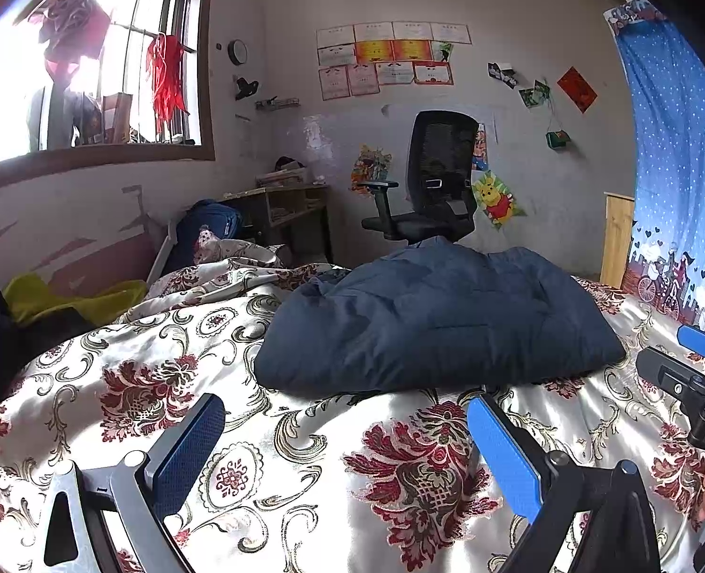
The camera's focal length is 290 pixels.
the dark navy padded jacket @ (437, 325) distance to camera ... 0.314 m
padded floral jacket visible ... 0
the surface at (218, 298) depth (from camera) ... 0.536 m
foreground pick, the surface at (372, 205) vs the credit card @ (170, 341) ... Not found
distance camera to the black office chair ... 1.171 m
